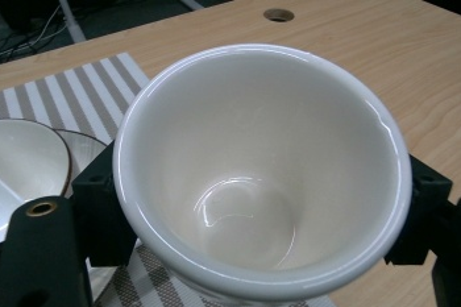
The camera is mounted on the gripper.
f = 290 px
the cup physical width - 76 millimeters
